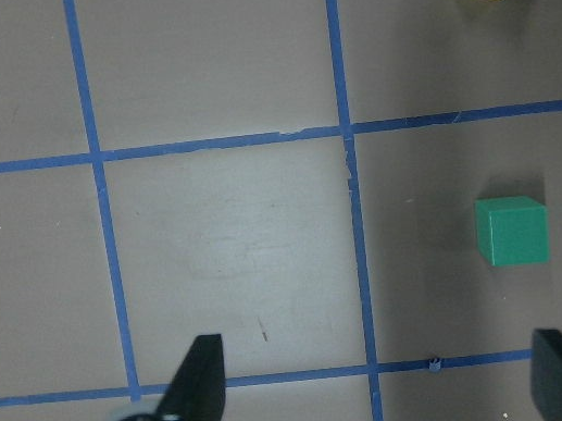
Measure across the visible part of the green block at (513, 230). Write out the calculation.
Physical span ~ 6.0 cm
Edges: (478, 233), (547, 228)
Span in the image = sqrt((547 - 478)**2 + (233 - 228)**2) = 69 px
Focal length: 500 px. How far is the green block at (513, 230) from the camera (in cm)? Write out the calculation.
Distance = focal length * physical span / span in the image = 500 * 6.0 / 69 = 43.5 cm
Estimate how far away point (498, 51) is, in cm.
45.7
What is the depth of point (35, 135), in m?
0.47
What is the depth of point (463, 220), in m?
0.48
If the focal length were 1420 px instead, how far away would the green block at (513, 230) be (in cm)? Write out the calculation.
Distance = focal length * physical span / span in the image = 1420 * 6.0 / 69 = 123.5 cm
